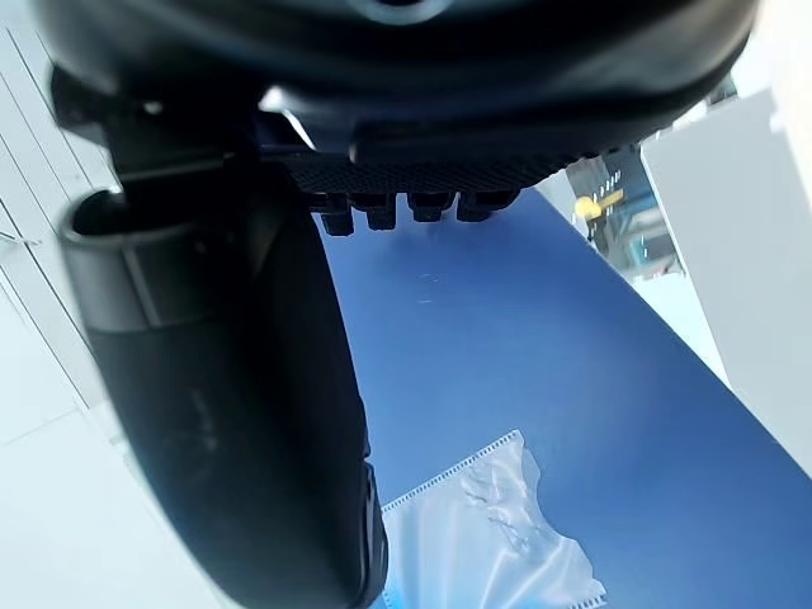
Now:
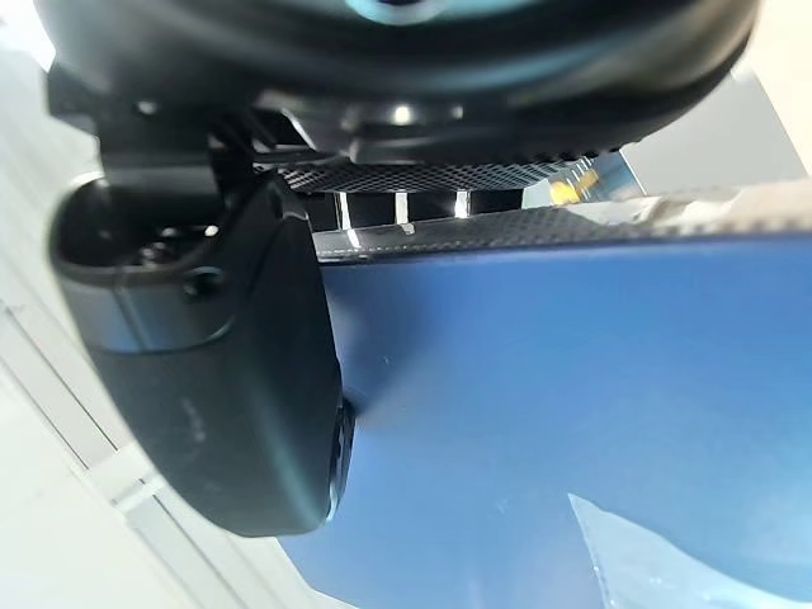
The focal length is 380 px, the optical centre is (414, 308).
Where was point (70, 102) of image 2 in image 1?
on the gripper
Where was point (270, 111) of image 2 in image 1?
on the gripper
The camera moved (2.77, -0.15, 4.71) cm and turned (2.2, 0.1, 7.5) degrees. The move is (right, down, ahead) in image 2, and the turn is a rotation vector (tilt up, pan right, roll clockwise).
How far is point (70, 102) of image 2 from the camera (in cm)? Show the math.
Same point in image 1: it moves with the camera, so can't triangulate
Depth by eye ≈ 4.8 cm
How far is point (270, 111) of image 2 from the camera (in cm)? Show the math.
Same point in image 1: it moves with the camera, so can't triangulate
Depth by eye ≈ 5.3 cm
